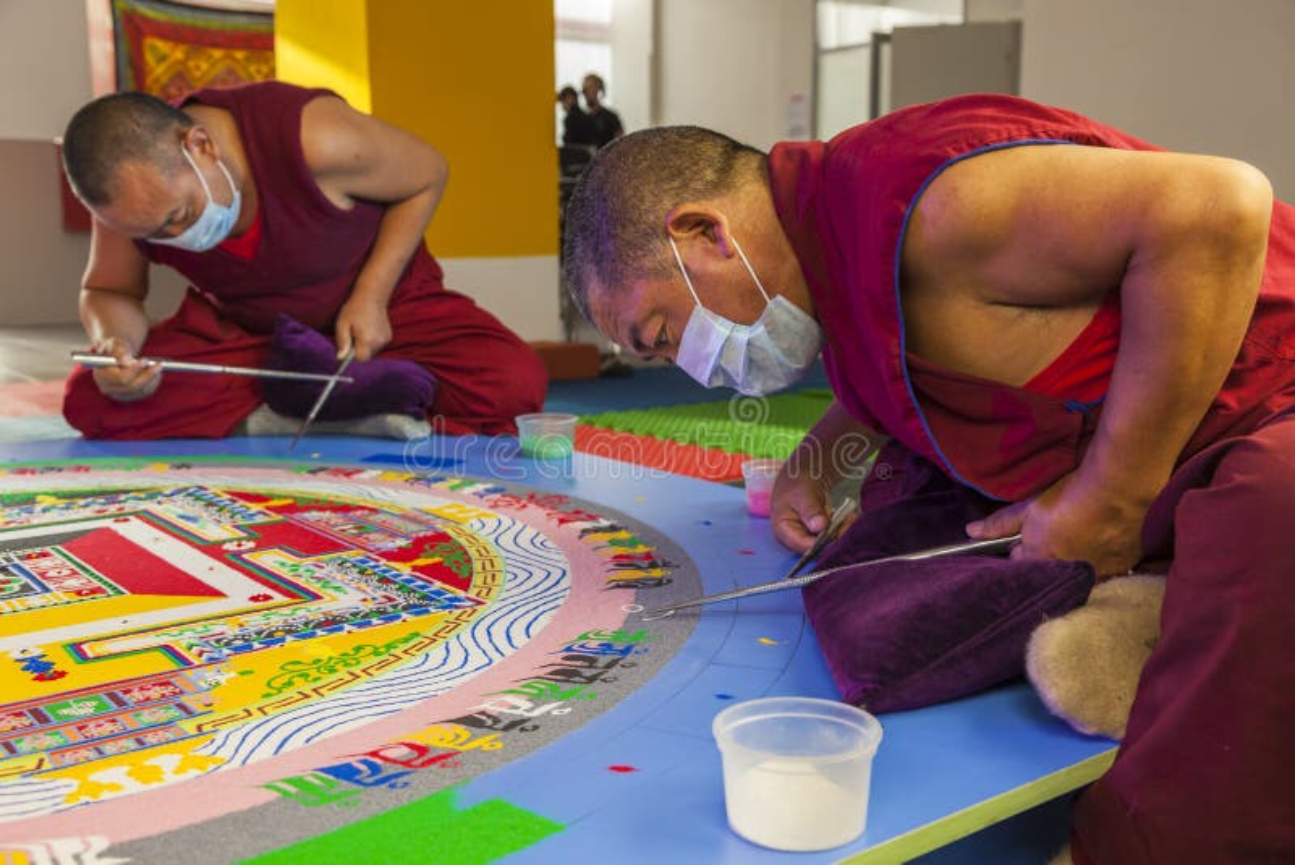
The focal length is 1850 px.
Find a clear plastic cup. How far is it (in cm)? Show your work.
Pixel: (797, 770)
Opposite edges: (714, 721), (866, 813)
Span in pixels = sqrt((866 - 714)^2 + (813 - 721)^2) = 178 px
Real span: about 12.1 cm
Depth = focal length * real span / span in pixels = 1850 * 12.1 / 178 = 125.8 cm
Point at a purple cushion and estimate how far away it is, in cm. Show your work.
Pixel: (929, 598)
Opposite edges: (806, 605), (1091, 585)
Span in pixels = sqrt((1091 - 806)^2 + (605 - 585)^2) = 286 px
Real span: about 22.5 cm
Depth = focal length * real span / span in pixels = 1850 * 22.5 / 286 = 145.5 cm
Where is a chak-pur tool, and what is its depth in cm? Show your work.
Pixel: (821, 574)
Opposite edges: (643, 613), (1019, 538)
Span in pixels = sqrt((1019 - 643)^2 + (613 - 538)^2) = 383 px
Real span: about 33.0 cm
Depth = focal length * real span / span in pixels = 1850 * 33.0 / 383 = 159.4 cm
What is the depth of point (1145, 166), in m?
1.416
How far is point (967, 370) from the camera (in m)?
1.540
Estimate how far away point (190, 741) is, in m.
1.400
